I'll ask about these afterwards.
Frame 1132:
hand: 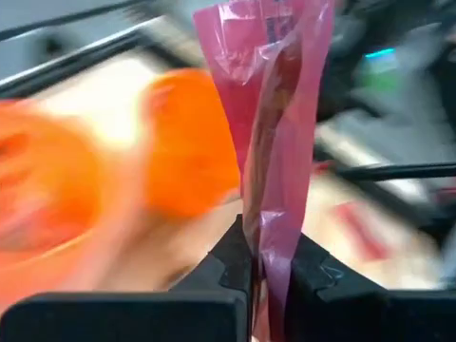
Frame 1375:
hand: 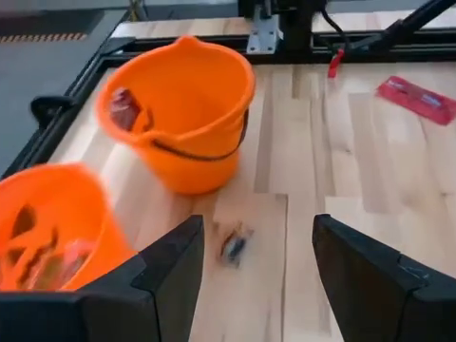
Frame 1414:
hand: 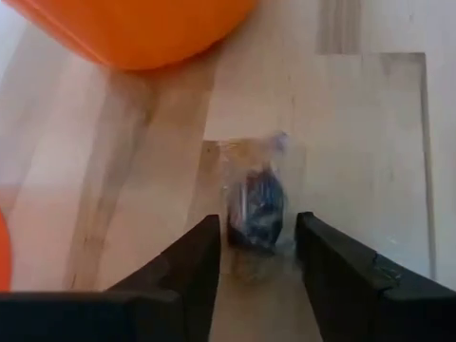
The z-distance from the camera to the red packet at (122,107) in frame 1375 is 358 millimeters.
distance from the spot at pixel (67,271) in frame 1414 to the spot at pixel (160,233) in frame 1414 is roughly 43 millimeters
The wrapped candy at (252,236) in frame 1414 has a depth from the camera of 104 millimeters.
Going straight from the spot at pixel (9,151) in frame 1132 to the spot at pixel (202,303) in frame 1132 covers 322 millimeters.
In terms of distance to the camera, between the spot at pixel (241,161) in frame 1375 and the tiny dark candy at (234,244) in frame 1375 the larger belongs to the spot at pixel (241,161) in frame 1375.
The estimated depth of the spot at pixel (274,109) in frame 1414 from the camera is 128 millimeters.
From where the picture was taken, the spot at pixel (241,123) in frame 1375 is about 315 millimeters away.
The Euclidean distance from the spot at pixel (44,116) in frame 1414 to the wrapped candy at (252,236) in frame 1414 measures 127 millimeters.
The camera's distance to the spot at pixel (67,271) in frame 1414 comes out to 125 millimeters.
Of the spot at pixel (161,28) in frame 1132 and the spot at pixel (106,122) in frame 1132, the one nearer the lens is the spot at pixel (106,122) in frame 1132.
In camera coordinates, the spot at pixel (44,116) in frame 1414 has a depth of 159 millimeters.
